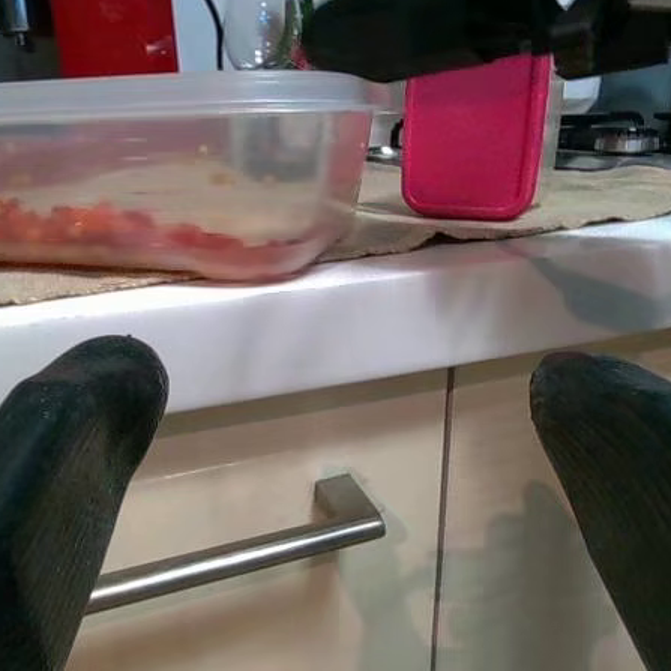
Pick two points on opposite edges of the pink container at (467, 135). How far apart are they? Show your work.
Physical size ~ 6.5 cm
Edge pixels: (404, 133), (544, 139)
Size in the image = sqrt((544 - 404)**2 + (139 - 133)**2) = 140 px
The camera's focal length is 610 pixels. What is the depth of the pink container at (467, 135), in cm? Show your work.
Depth = focal length * physical size / size in the image = 610 * 6.5 / 140 = 28.3 cm
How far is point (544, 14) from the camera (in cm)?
16.9
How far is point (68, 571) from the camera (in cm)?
7.0
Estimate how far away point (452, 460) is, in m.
0.263
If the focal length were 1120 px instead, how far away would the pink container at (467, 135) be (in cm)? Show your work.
Depth = focal length * physical size / size in the image = 1120 * 6.5 / 140 = 52.0 cm
